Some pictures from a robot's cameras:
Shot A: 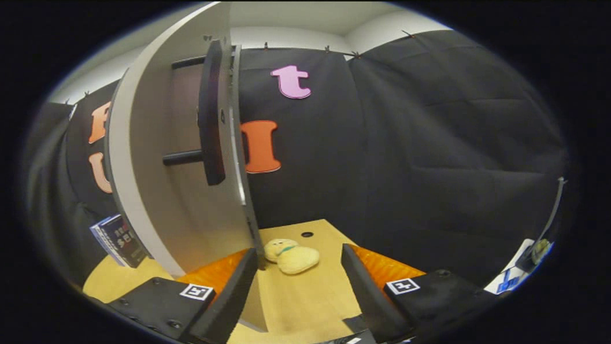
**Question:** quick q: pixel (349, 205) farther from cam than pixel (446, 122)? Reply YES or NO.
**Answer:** YES

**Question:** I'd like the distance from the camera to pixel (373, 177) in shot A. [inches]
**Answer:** 42.4

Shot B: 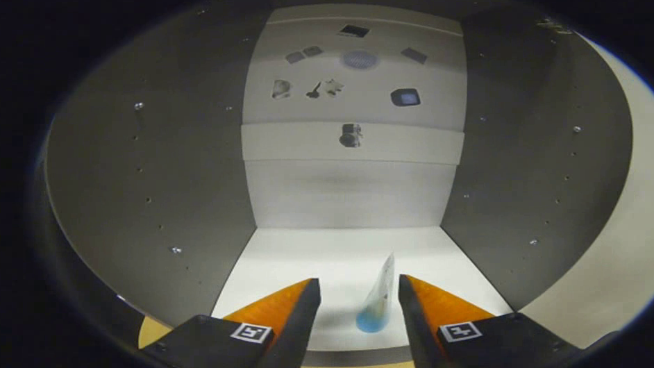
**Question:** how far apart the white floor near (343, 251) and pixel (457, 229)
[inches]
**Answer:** 8.5

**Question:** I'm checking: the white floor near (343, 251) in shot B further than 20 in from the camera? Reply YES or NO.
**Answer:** NO

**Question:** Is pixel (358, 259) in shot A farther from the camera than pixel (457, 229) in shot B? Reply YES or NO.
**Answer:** NO

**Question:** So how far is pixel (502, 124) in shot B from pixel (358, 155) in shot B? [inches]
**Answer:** 9.6

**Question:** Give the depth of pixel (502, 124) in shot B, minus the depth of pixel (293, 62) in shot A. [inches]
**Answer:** -25.9

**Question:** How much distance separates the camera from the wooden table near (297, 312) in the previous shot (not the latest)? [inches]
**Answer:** 13.3

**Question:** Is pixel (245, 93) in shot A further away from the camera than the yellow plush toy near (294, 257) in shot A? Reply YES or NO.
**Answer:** YES

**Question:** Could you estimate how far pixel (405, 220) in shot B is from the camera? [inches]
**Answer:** 17.2

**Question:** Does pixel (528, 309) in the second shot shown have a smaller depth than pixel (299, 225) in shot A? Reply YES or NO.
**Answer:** YES

